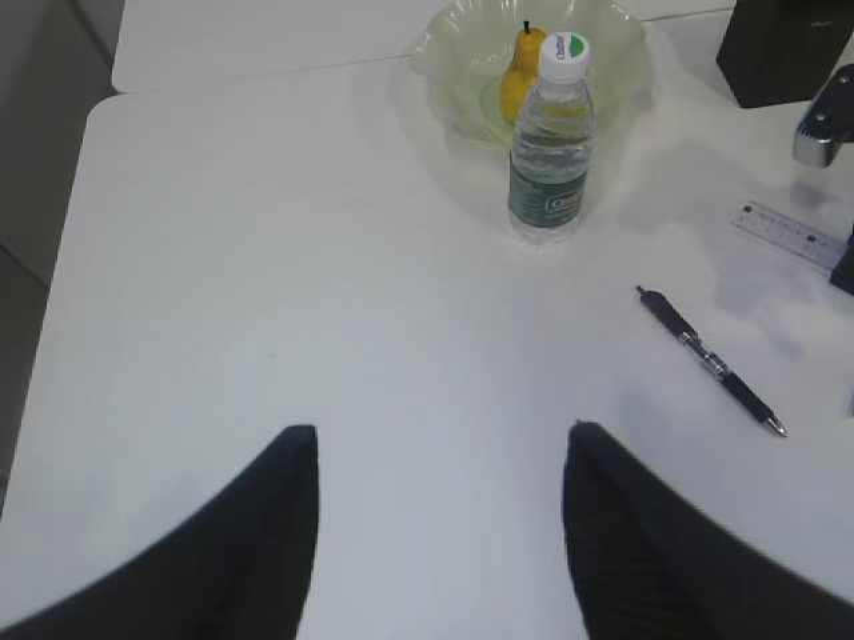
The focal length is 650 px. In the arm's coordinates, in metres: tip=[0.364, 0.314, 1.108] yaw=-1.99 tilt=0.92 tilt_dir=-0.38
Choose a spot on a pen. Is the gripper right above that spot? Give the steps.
Pen: at (654, 300)
Spot straight below the gripper: (461, 635)
Offset right in the image ≈ 0.153 m
Offset up in the image ≈ 0.230 m
Image right, in the arm's axes = (cos(yaw), sin(yaw)) = (cos(-1.99), sin(-1.99)) = (-0.407, -0.913)
Image up, in the arm's axes = (-sin(yaw), cos(yaw)) = (0.913, -0.407)
Move = offset right × image right + offset up × image up = 0.153 × (-0.407, -0.913) + 0.230 × (0.913, -0.407) = (0.148, -0.233) m
Target = tip + move = (0.364, 0.314) + (0.148, -0.233) = (0.512, 0.081) m
Length of the move = √(0.148² + (-0.233)²) = 0.276 m
Lined up (within 0.02 m)? 0.276 ≥ 0.02, so no
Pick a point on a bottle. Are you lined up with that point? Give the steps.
Bottle: at (555, 123)
Spot straight below the gripper: (461, 635)
Offset right in the image ≈ 0.070 m
Offset up in the image ≈ 0.302 m
Image right, in the arm's axes = (cos(yaw), sin(yaw)) = (cos(-1.99), sin(-1.99)) = (-0.407, -0.913)
Image up, in the arm's axes = (-sin(yaw), cos(yaw)) = (0.913, -0.407)
Move = offset right × image right + offset up × image up = 0.070 × (-0.407, -0.913) + 0.302 × (0.913, -0.407) = (0.247, -0.187) m
Target = tip + move = (0.364, 0.314) + (0.247, -0.187) = (0.611, 0.127) m
Length of the move = √(0.247² + (-0.187)²) = 0.310 m
Lined up (within 0.02 m)? 0.310 ≥ 0.02, so no
